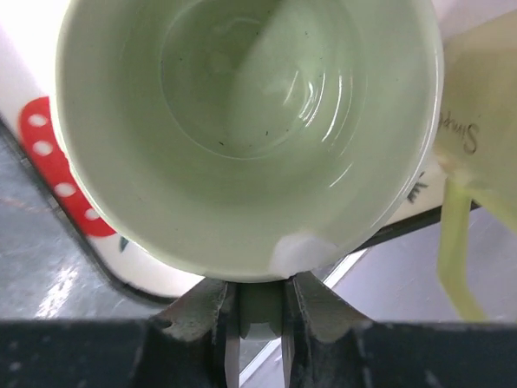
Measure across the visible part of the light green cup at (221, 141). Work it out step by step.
Actual size ~ 8.6 cm
Edge pixels: (60, 141), (431, 141)
Apparent size = 431 - 60 = 371 px
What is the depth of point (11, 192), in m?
0.184
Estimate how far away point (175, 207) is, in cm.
11.0
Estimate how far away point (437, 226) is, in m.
0.228
